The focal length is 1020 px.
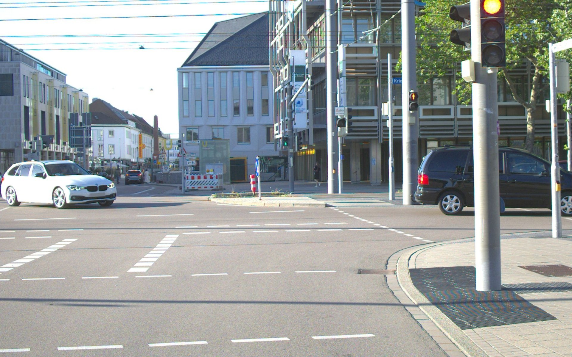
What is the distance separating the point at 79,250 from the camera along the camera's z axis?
17.2 metres

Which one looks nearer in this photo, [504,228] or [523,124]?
[504,228]

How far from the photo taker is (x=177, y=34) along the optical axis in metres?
34.1

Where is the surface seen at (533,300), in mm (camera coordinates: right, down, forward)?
(2614, 1313, 10711)

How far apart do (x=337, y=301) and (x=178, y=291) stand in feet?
6.18

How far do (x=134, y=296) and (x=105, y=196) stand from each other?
19.9 meters

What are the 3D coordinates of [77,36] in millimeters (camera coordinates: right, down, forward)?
(-6803, -4555, 33664)

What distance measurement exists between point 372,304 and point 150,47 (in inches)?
1081

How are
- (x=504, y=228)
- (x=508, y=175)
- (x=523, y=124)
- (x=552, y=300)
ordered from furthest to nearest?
(x=523, y=124), (x=508, y=175), (x=504, y=228), (x=552, y=300)

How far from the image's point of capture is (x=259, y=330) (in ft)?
29.9

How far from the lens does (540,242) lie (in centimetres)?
1792

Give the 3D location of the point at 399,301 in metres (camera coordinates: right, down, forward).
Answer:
(1.24, 1.35, 10.97)

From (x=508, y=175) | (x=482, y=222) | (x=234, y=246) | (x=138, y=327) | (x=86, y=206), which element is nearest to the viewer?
(x=138, y=327)

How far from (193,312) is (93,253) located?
21.6 feet

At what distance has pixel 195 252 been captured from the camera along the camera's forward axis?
16.5 metres

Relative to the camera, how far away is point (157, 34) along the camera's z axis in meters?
34.1

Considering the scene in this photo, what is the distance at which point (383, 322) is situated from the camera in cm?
955

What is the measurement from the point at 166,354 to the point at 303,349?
3.68ft

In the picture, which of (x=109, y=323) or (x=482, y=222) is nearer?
(x=109, y=323)

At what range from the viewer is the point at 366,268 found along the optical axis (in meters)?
14.0

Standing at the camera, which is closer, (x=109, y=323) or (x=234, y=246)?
(x=109, y=323)

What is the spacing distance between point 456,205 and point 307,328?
16.9 metres

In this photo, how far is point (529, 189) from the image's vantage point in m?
25.2
